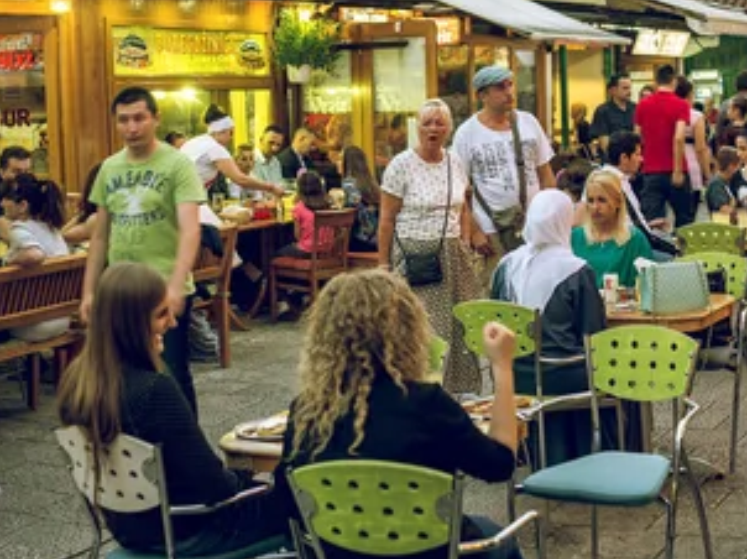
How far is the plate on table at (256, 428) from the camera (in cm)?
456.2
